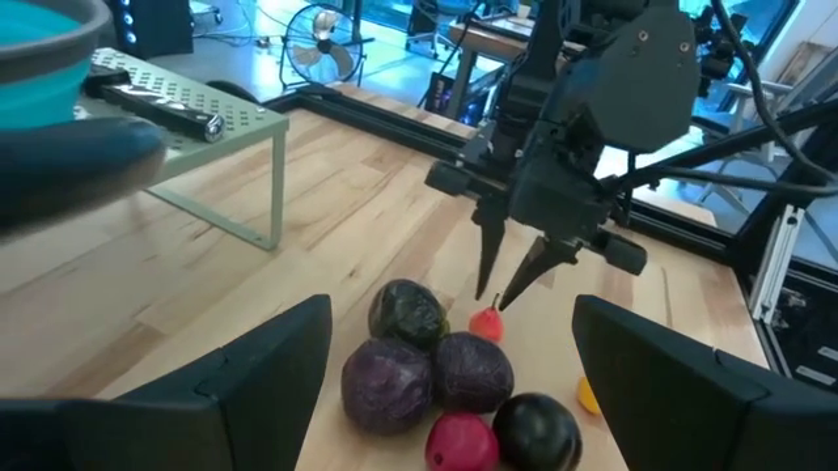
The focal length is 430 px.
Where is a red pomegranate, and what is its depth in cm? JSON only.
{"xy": [461, 446], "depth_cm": 25.7}
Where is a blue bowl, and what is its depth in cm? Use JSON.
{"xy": [50, 63], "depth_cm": 18.2}
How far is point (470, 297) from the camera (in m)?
0.436
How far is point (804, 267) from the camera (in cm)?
59.3
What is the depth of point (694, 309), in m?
0.497
